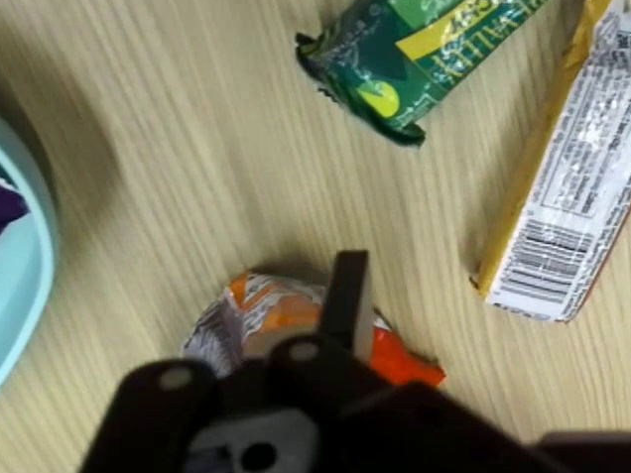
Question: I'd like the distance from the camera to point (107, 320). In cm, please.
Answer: That's 32.2 cm.

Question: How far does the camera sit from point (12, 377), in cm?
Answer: About 34.4 cm.

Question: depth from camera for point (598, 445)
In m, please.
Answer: 0.093 m.

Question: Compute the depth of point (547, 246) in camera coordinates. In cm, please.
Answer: The depth is 24.6 cm.

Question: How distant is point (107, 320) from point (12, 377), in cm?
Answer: I'd say 5.6 cm.

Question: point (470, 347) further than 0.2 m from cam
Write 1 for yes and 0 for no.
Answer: 1

